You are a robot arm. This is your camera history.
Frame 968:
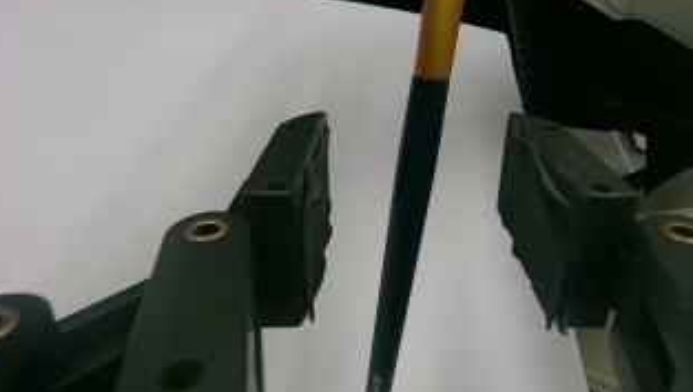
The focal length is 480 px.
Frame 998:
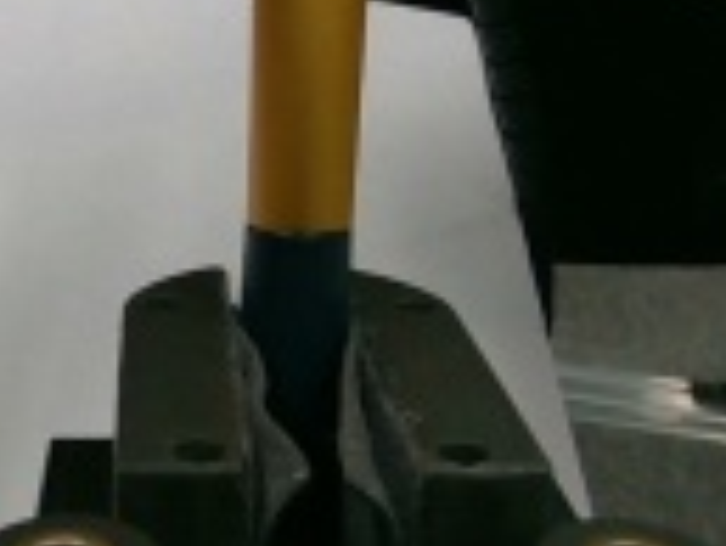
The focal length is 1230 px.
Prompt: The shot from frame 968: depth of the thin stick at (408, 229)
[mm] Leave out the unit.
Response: 88

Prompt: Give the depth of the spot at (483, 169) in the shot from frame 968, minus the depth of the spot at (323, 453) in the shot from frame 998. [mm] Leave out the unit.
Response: 199

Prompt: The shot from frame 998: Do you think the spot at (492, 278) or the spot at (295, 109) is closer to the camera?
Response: spot at (295, 109)

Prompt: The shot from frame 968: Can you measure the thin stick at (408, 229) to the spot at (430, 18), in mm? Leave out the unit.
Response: 38

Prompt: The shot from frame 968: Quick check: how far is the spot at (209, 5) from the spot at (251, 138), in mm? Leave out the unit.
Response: 209

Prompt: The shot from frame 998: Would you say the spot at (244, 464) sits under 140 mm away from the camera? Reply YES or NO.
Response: YES

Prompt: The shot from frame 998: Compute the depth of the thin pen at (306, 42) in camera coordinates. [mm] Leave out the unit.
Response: 92

